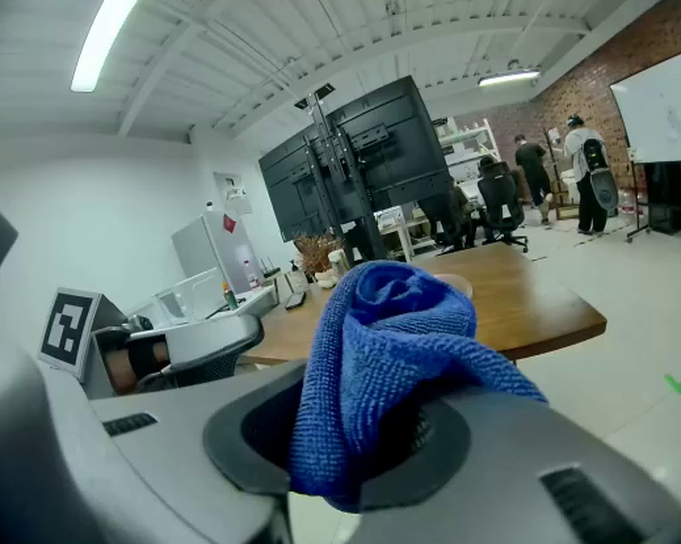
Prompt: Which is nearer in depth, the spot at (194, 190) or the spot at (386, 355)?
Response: The spot at (386, 355).

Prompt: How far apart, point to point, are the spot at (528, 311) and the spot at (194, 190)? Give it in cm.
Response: Approximately 283.9 cm.

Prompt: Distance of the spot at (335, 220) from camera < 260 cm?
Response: Yes.

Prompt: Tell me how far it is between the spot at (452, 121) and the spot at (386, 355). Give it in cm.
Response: Approximately 455.2 cm.

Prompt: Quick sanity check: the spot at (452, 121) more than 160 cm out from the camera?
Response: Yes.

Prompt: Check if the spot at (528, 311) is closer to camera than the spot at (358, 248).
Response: Yes.

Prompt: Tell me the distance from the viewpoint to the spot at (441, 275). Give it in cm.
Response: Approximately 58.5 cm.

